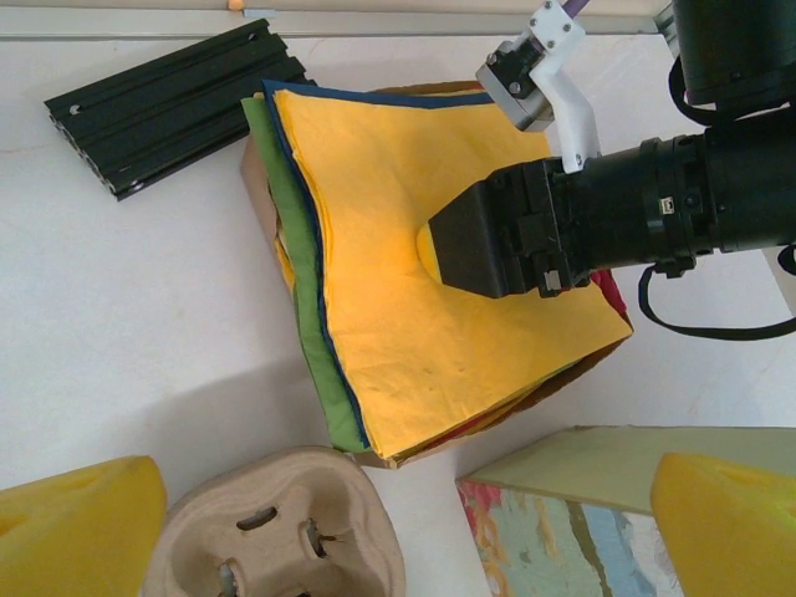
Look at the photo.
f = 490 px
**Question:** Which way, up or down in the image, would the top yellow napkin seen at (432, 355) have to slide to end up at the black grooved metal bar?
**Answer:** up

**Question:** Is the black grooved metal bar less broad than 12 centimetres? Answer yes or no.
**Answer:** Yes.

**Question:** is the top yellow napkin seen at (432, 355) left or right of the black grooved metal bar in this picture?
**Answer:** right

